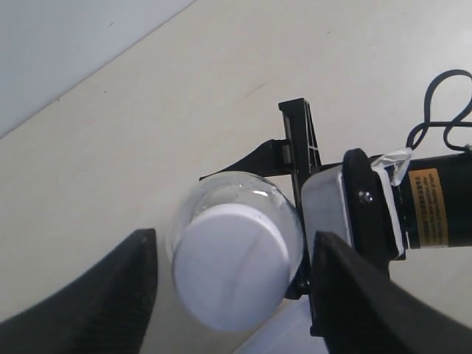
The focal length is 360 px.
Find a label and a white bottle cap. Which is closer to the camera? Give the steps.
Label: at (430, 208), depth ≈ 20.0 cm
White bottle cap: at (223, 276), depth ≈ 11.5 cm
Depths: 11.5 < 20.0
Closer to the camera: white bottle cap
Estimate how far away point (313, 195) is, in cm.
17.2
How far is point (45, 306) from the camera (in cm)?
7.3
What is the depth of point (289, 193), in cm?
35.3
